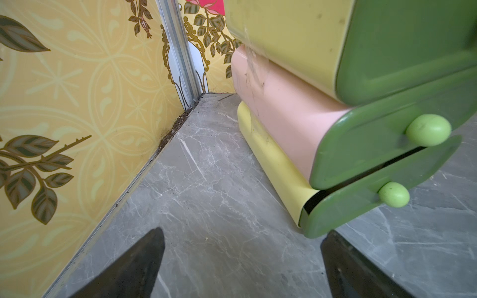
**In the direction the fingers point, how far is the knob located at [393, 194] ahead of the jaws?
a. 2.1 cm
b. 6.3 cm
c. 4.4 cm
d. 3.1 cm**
b. 6.3 cm

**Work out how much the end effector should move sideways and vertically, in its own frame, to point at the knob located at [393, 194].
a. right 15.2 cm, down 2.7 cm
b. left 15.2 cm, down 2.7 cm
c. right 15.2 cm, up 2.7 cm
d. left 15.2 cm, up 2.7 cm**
a. right 15.2 cm, down 2.7 cm

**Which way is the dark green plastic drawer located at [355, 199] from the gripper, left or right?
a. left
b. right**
b. right

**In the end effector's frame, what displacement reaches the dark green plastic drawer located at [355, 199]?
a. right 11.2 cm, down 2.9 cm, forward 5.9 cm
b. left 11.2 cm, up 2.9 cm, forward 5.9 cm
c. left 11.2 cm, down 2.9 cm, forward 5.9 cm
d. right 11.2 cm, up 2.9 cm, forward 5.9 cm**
a. right 11.2 cm, down 2.9 cm, forward 5.9 cm

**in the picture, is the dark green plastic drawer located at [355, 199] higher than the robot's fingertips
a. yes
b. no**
a. yes

